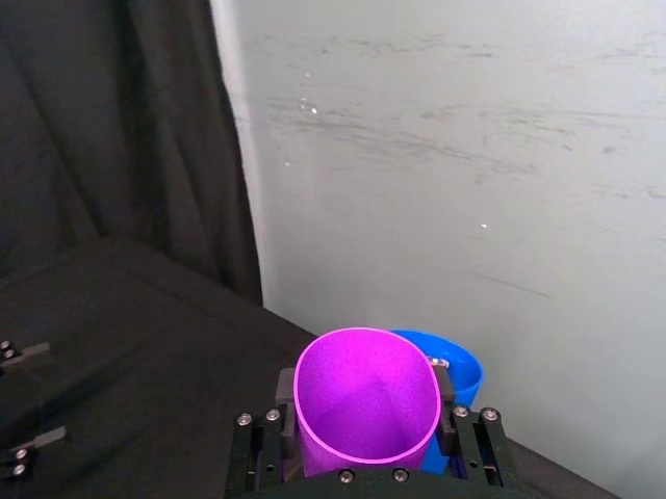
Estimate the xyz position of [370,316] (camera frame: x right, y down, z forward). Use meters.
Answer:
(0.083, 0.142, 0.873)

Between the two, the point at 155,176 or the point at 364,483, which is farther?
the point at 155,176

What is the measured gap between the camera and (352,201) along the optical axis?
755 mm

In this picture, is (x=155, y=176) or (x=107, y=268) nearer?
(x=107, y=268)

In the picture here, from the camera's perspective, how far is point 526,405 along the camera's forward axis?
2.354ft

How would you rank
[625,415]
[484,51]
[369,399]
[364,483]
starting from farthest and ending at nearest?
[625,415] > [484,51] > [369,399] > [364,483]

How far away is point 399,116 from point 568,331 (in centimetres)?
40.6

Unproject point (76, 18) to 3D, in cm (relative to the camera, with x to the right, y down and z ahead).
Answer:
(-37.7, -34.3, 59.9)

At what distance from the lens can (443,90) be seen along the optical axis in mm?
557

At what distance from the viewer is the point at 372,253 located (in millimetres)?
784

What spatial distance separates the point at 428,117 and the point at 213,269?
0.574m

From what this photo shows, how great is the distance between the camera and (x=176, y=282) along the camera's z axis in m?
0.615

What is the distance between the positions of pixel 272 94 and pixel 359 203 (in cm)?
26.1

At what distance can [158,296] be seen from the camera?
58.7 centimetres

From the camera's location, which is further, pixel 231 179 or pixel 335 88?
pixel 231 179

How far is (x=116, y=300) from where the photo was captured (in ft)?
1.915

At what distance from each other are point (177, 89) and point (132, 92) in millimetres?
76

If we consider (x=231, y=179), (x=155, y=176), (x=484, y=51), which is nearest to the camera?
(x=484, y=51)

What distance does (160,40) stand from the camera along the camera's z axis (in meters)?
0.686

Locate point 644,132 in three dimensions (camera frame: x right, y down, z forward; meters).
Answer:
(0.338, -0.127, 0.439)

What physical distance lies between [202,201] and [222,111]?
188mm

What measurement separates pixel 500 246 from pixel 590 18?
302 millimetres

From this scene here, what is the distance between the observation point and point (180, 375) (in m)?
0.458
